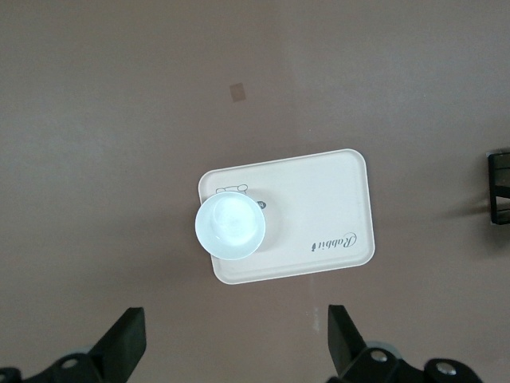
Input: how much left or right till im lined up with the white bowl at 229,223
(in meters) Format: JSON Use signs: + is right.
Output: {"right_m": -0.042}
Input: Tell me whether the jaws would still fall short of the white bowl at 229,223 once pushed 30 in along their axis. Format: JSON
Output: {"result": false}
